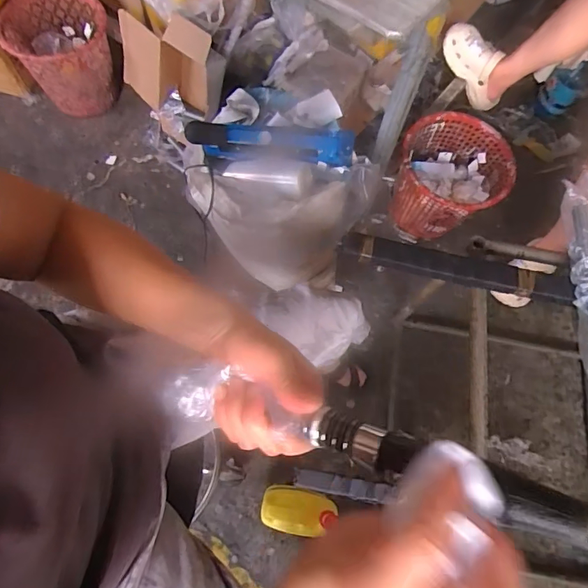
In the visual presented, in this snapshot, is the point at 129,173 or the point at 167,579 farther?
the point at 129,173

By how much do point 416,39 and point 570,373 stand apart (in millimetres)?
929

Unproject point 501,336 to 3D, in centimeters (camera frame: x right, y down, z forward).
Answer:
(55.3, 11.4, 115.8)

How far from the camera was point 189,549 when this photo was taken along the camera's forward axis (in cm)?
51.4

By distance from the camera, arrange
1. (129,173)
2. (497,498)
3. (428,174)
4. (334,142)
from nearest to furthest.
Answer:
1. (497,498)
2. (334,142)
3. (428,174)
4. (129,173)

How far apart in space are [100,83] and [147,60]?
0.175 meters

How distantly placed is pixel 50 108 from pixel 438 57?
1.257 m

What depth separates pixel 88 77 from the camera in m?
1.234

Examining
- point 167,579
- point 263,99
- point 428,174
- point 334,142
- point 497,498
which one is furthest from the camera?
point 428,174

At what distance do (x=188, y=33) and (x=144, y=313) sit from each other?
96.4 centimetres

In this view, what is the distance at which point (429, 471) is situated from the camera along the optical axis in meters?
0.219

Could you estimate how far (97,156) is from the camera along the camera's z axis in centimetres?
130.2

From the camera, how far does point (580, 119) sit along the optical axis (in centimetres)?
151.8

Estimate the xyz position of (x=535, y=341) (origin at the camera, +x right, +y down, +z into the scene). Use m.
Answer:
(0.647, 0.128, 1.164)

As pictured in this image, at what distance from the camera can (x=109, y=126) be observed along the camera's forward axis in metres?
1.336

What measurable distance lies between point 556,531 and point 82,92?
58.04 inches

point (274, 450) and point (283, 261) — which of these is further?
point (283, 261)

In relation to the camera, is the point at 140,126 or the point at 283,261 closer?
the point at 283,261

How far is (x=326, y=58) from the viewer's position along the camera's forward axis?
116.2 cm

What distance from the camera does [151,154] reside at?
1313mm

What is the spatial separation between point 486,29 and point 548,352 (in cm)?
130.2

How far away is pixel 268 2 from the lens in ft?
3.906

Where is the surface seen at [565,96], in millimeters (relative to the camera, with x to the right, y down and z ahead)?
(845, -615, 1331)
